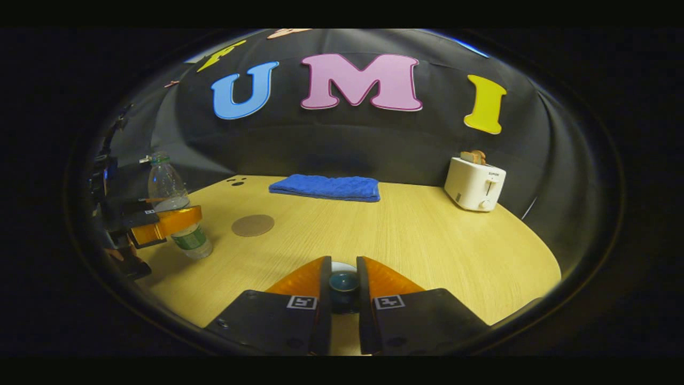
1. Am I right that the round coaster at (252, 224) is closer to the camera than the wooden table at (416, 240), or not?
no
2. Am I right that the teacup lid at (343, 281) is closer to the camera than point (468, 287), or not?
yes
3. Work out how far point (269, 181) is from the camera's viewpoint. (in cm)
70.8 centimetres
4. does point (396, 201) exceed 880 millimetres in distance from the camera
no
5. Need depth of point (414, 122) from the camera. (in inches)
19.6 inches
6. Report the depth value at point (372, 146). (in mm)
587 millimetres
